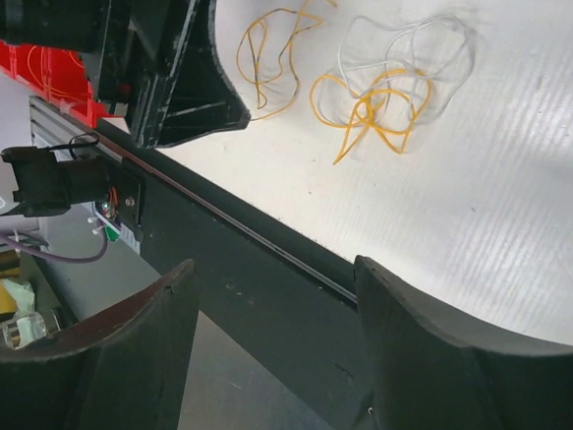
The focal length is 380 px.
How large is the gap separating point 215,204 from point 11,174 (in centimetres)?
24.7

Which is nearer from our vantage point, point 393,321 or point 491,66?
point 393,321

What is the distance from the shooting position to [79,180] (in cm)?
51.5

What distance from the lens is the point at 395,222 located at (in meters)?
0.297

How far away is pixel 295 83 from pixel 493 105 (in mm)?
159

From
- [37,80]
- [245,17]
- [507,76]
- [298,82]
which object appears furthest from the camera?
[37,80]

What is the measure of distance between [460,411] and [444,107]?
234 millimetres

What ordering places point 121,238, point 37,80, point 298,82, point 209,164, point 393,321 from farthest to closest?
point 121,238 → point 37,80 → point 209,164 → point 298,82 → point 393,321

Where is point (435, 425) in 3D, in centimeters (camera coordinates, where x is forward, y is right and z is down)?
(7.5, 2.9, 4.1)

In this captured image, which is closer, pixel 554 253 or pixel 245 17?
pixel 554 253

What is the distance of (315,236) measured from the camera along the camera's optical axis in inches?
13.68

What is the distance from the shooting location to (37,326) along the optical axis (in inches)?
32.07

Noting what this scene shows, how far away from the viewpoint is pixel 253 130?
1.222 feet

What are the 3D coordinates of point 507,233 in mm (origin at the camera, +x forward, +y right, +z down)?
(249, 143, 12)

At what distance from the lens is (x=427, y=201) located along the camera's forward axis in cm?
27.8

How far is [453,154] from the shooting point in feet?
0.856

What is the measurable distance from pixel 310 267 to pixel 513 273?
169 mm

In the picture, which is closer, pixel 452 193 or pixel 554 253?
pixel 554 253

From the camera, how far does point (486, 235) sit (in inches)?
10.11

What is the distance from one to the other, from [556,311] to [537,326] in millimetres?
16

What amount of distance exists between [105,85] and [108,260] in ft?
1.593

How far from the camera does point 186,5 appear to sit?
0.546ft

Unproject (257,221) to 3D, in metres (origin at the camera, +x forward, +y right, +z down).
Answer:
(0.394, -0.029, 0.007)
